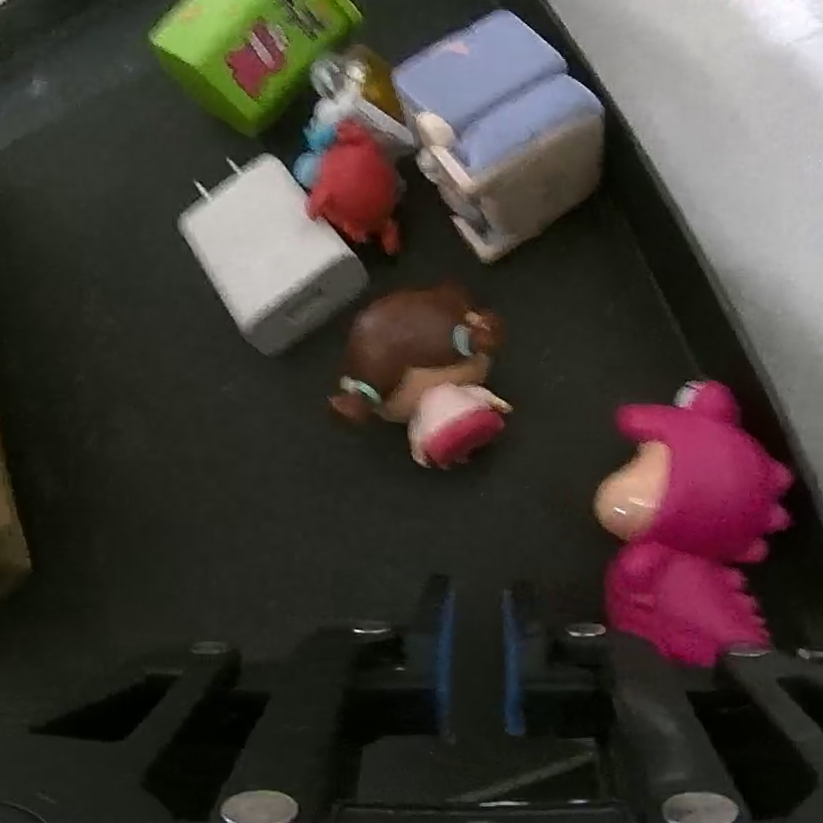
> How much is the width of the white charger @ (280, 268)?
31 mm
